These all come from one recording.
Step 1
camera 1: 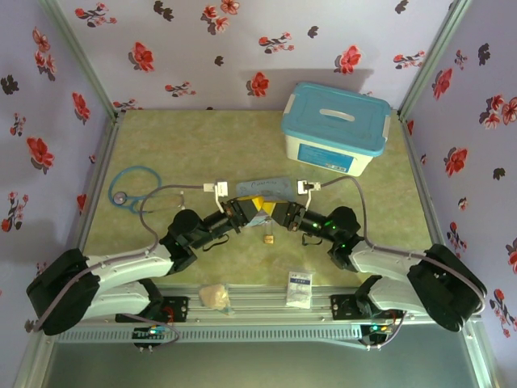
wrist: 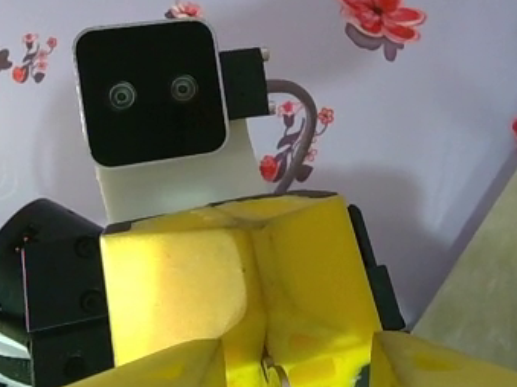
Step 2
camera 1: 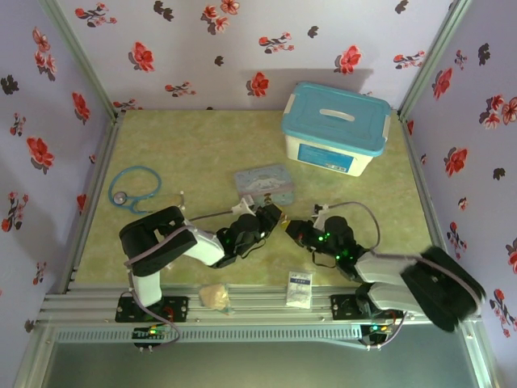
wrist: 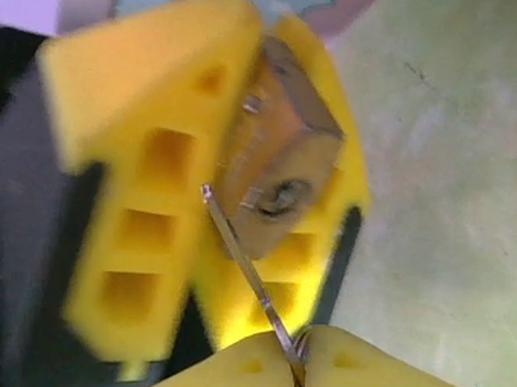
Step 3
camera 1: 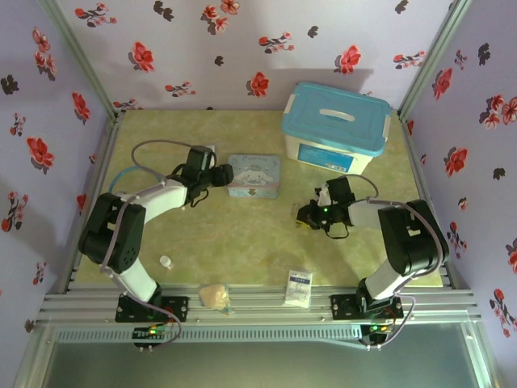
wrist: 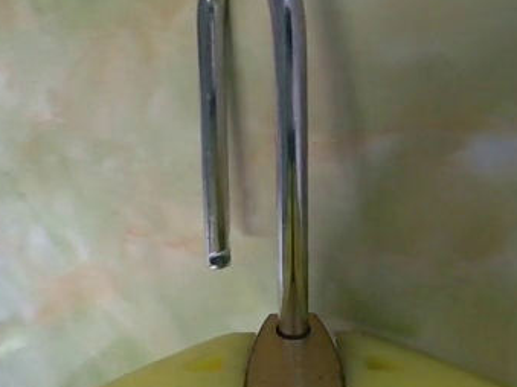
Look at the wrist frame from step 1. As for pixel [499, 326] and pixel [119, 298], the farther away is pixel [499, 326].
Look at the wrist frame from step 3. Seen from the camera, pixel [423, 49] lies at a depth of 0.064 m.
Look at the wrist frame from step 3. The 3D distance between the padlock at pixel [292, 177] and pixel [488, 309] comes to 0.029 m.
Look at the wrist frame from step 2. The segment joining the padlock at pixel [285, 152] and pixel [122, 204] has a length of 0.026 m.
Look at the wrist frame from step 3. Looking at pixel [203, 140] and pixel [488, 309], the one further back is pixel [203, 140].
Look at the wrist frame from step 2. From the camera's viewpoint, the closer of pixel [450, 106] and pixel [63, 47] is pixel [63, 47].
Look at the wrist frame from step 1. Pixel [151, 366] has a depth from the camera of 0.083 m.
